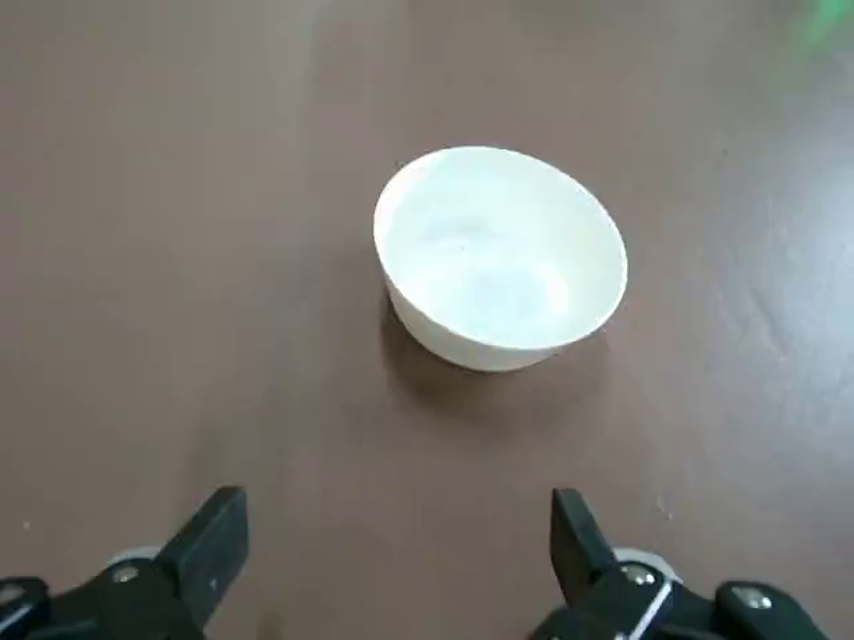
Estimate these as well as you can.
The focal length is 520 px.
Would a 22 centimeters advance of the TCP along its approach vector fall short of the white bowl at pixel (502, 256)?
no

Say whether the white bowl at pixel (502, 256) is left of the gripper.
no

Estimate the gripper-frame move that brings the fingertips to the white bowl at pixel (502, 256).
4.7 centimeters to the right / 7.3 centimeters up / 14.7 centimeters forward

